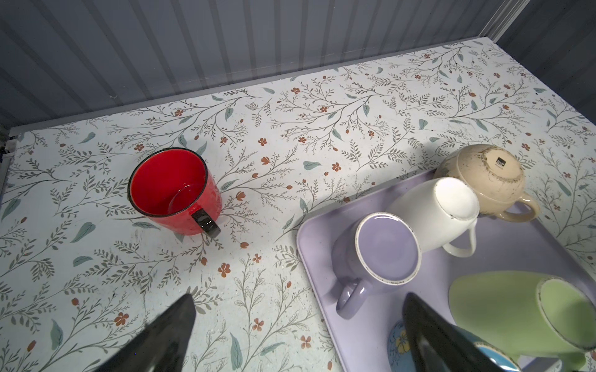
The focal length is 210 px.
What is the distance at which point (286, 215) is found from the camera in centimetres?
32.8

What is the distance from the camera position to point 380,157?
1.277 feet

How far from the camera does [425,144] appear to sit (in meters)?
0.41

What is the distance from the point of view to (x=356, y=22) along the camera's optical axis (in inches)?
18.42

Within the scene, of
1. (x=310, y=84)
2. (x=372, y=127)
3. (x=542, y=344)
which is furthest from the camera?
(x=310, y=84)

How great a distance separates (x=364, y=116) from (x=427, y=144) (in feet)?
0.43

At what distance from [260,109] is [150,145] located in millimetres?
208

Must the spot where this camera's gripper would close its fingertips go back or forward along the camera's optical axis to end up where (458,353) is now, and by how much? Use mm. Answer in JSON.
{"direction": "back", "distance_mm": 31}

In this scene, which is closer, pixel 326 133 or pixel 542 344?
pixel 542 344

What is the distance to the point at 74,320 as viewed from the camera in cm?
25.3

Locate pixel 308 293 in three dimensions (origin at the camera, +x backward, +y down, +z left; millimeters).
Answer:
(-282, 135, -13)

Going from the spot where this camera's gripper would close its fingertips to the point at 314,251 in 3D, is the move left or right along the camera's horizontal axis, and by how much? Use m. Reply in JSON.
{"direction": "right", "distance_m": 0.025}

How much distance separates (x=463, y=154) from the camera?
30.6 centimetres

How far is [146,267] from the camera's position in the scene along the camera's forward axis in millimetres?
283

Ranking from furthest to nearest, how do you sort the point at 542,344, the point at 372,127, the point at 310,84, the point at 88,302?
the point at 310,84, the point at 372,127, the point at 88,302, the point at 542,344

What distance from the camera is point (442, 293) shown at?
0.958ft

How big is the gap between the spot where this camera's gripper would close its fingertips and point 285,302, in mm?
205

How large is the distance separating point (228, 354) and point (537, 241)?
485mm

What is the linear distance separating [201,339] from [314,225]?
19.5 centimetres

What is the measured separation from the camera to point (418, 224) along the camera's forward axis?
261 millimetres

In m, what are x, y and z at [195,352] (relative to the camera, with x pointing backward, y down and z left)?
(-0.247, 0.184, 0.122)

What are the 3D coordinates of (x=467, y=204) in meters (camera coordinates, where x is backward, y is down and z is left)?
(-0.239, 0.019, -0.194)

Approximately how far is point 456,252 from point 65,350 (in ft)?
1.66

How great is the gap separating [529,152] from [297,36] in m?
0.52

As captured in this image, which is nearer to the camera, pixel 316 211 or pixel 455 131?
pixel 316 211

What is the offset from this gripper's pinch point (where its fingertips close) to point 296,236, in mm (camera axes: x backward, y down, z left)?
(-207, 17, 1)

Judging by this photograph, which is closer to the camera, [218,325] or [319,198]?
[218,325]
